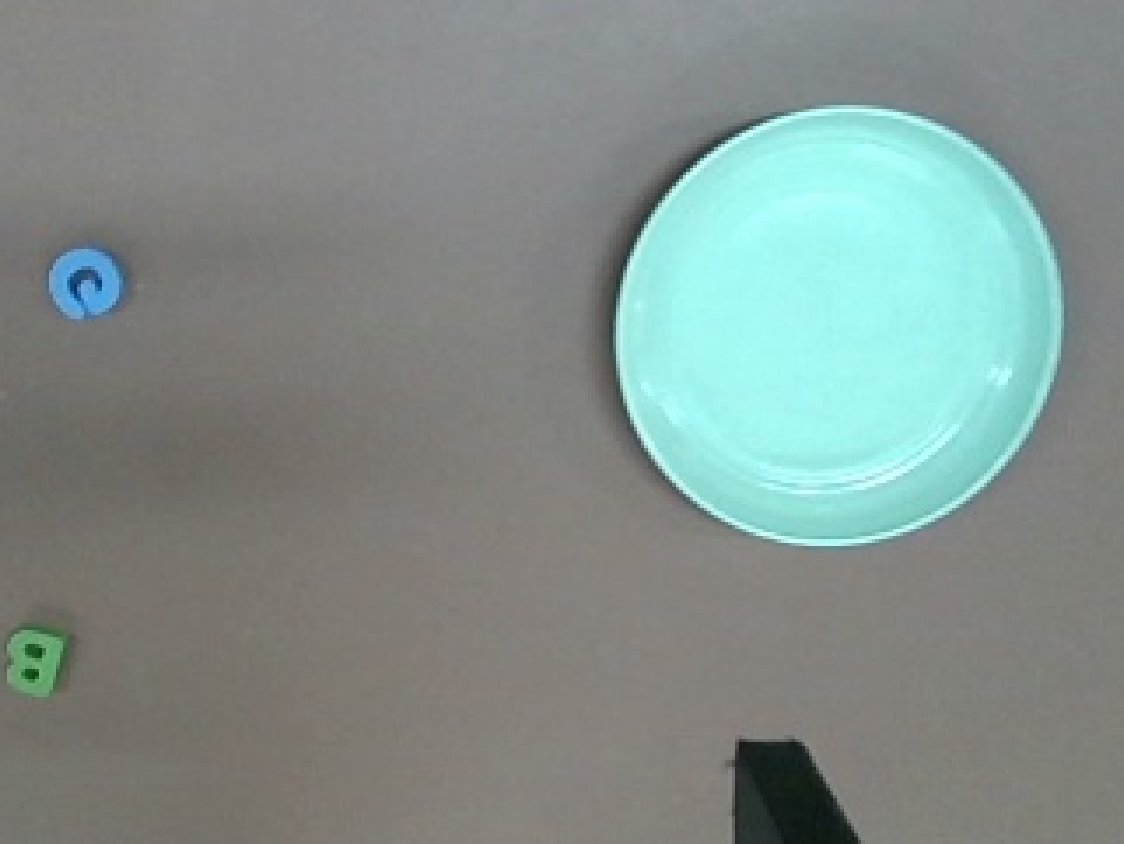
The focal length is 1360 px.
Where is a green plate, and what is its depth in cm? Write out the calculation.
Pixel: (838, 330)
Endpoints: (614, 327), (1062, 327)
Size in the image = 1062 − 614 = 448 px
True size ≈ 20.1 cm
Distance from the camera = focal length × true size ÷ size in the image = 1360 × 20.1 ÷ 448 = 61.0 cm
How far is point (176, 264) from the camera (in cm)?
61.3
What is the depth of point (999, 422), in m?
0.611
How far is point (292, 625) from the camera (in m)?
0.639
